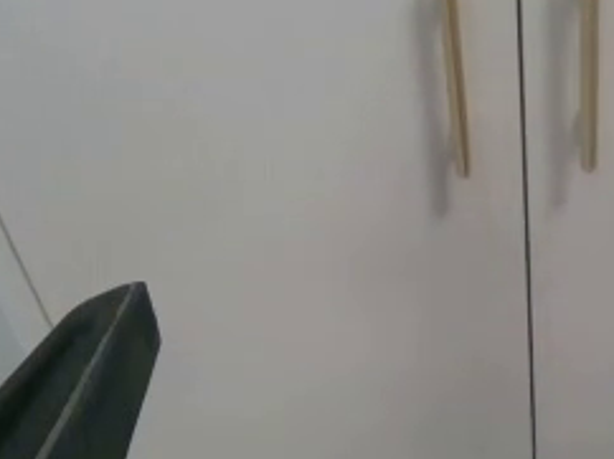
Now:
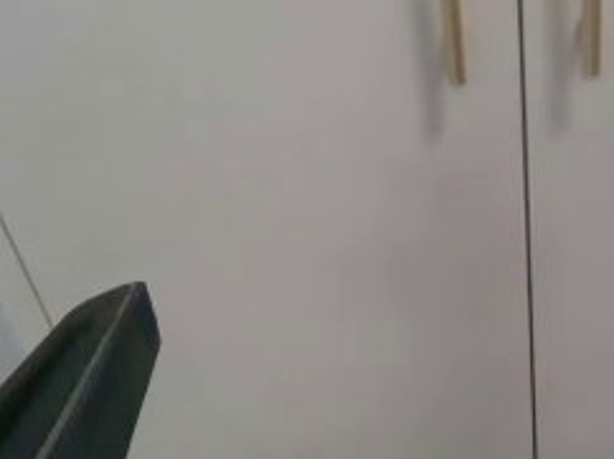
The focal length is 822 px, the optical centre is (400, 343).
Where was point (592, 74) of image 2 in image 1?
[589, 168]
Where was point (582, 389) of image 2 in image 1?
[580, 440]
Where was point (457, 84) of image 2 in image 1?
[463, 170]
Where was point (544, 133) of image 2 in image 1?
[544, 213]
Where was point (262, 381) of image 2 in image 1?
[276, 432]
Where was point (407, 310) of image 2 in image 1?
[414, 369]
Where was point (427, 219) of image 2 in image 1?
[434, 288]
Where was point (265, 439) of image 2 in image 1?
out of view
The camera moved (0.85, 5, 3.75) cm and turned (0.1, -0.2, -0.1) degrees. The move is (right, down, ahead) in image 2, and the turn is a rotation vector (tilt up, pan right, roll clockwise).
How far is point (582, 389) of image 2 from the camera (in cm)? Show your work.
Match in image 1: (580, 440)
Lens distortion: small
Without the rotation = (580, 440) rotated by (-0.1, 0.2, 0.1) degrees = (583, 442)
Shift in y = 442 - 389 = 53 px
Pixels from centre = 442 - 343 = 99 px
Depth = (focal length * move down - pixels from centre * move ahead) / shift = (822 * 5 - 99 * 3.75) / 53 = (4110 - 371.25) / 53 = 3738.75 / 53 = 70.5 cm
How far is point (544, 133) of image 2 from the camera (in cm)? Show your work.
Match in image 1: (544, 213)
Lens distortion: small
Without the rotation = (544, 213) rotated by (-0.1, 0.2, 0.1) degrees = (547, 215)
Shift in y = 215 - 133 = 82 px
Pixels from centre = 215 - 343 = -128 px
Depth = (focal length * move down - pixels from centre * move ahead) / shift = (822 * 5 - (-128) * 3.75) / 82 = (4110 - (-480)) / 82 = 4590 / 82 = 56.0 cm
